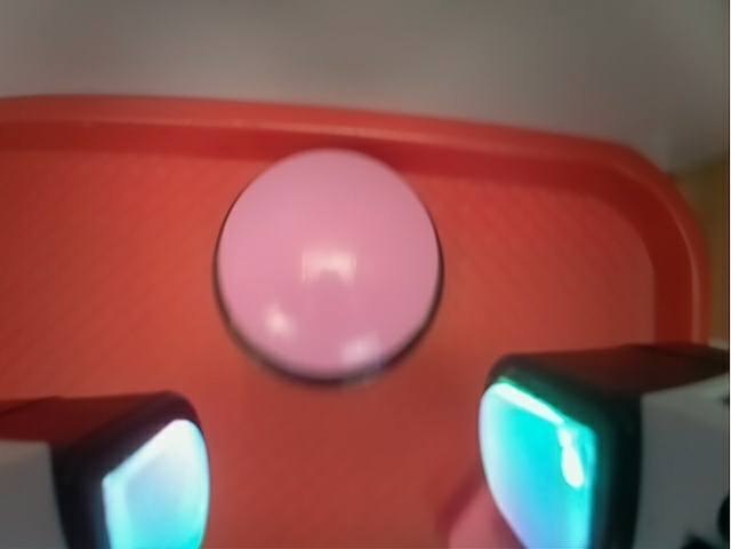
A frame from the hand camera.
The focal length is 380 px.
<question>Distance, the red plastic tray at 572,248 to the round pale pink domed button at 328,263? Roughly is fine. Say it as you would aloud.</question>
<answer>one hundred ten millimetres</answer>
<question>Not the length, the width: how wide is the round pale pink domed button at 328,263? Roughly is fine. Say it as you would aloud.</question>
<answer>seventy-two millimetres</answer>
<question>Farther one, the round pale pink domed button at 328,263 or the red plastic tray at 572,248?</question>
<answer>the red plastic tray</answer>
